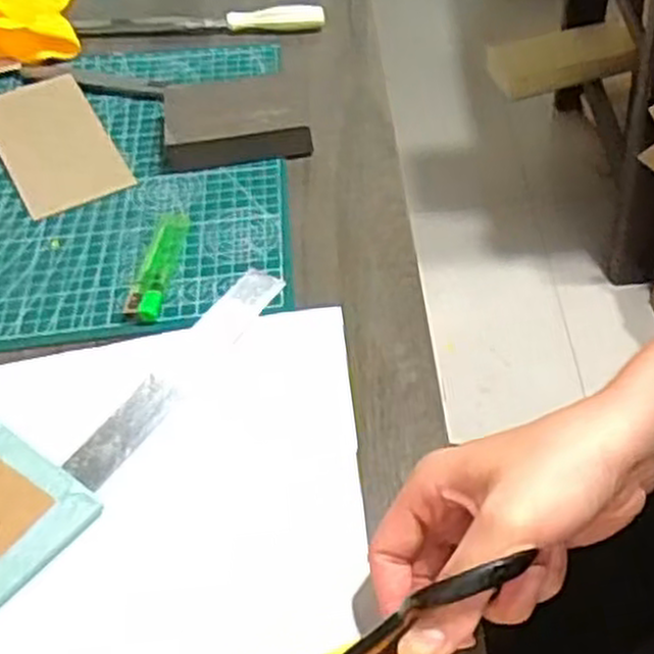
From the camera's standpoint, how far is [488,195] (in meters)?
1.704

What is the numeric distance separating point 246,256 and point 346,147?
122 mm

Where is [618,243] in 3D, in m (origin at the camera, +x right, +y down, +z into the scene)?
(0.523, -0.151, 1.390)

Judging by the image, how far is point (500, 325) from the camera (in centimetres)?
139.8

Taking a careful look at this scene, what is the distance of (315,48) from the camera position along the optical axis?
2.309ft

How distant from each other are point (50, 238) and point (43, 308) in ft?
0.201

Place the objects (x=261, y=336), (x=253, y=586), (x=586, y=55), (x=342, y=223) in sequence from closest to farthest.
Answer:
(x=253, y=586) → (x=261, y=336) → (x=342, y=223) → (x=586, y=55)

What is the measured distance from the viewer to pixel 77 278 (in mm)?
541

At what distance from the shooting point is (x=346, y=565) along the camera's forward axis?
1.313 feet

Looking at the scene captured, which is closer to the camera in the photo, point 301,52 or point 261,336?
point 261,336

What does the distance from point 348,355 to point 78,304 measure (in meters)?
0.169

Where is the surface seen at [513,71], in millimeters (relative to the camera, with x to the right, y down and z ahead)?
(368, -505, 1546)

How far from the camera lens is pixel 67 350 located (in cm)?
50.8

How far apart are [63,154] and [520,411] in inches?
35.18

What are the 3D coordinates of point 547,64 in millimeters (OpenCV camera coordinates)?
(430, -515, 1522)

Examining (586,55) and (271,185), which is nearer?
(271,185)

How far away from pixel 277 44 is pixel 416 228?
816 mm

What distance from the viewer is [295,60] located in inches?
27.26

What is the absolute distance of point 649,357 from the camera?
13.51 inches

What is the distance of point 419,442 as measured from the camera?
444 millimetres

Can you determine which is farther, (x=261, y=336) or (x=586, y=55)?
(x=586, y=55)

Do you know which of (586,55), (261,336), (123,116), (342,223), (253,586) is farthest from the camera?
(586,55)

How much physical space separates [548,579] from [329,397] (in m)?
0.164
